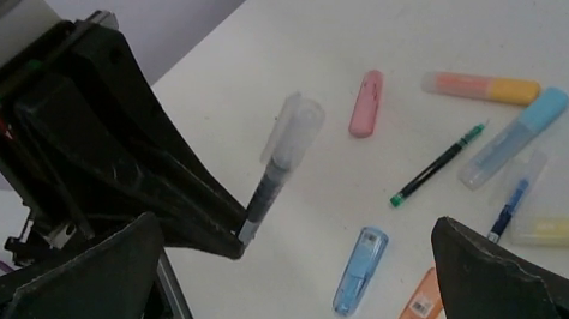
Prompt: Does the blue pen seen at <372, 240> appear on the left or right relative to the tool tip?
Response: right

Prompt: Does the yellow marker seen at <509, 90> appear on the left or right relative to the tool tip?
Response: right

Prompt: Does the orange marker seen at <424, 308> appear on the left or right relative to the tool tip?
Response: right

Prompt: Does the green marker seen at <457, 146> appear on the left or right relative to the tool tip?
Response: right

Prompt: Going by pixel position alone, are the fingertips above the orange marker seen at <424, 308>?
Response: yes

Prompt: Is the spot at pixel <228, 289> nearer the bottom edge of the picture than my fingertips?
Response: yes

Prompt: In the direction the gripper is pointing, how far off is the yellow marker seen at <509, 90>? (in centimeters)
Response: 26.3 centimeters

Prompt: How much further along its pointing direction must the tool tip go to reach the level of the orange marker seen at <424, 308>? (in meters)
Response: 0.079 meters

